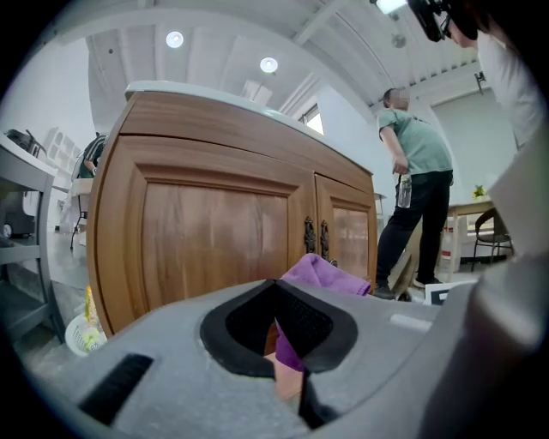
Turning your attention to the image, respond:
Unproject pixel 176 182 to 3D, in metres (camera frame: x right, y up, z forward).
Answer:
(-0.101, 0.036, 0.113)

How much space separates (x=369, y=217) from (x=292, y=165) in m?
0.284

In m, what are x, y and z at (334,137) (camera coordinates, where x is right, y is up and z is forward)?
(1.414, 1.891, 2.643)

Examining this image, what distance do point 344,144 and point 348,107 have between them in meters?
0.962

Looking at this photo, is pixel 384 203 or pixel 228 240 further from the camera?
pixel 384 203

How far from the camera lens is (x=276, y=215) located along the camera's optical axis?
170 millimetres

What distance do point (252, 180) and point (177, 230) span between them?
0.099 m

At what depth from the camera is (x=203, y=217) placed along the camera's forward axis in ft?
0.415

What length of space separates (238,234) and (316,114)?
5.203 metres

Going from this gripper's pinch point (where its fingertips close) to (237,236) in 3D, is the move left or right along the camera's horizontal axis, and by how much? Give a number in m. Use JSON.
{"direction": "left", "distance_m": 0.050}

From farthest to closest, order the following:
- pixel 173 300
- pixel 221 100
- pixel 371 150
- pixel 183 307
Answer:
pixel 371 150
pixel 221 100
pixel 173 300
pixel 183 307

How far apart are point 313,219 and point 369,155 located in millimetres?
2674

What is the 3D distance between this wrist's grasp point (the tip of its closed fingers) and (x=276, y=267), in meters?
0.054

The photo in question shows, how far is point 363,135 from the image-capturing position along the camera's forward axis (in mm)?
2013

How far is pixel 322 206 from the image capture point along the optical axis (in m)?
0.209

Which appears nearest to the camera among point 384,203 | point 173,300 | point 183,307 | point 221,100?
point 183,307

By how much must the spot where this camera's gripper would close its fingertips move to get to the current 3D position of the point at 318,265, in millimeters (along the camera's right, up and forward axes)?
(41, -1, 25)

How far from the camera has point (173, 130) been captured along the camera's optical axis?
0.106m

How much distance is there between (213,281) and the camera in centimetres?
12.3

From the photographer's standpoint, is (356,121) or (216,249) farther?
(356,121)

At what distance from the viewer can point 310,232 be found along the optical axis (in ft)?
0.597

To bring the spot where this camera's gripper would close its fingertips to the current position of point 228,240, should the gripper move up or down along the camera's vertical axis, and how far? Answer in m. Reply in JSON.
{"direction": "up", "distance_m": 0.027}

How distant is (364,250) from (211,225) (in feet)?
1.154

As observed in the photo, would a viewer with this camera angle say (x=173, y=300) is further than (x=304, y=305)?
Yes

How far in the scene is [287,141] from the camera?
0.602 ft

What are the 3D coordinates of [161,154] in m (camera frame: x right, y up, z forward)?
(-0.116, 0.064, 0.101)

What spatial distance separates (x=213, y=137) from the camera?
0.422 ft
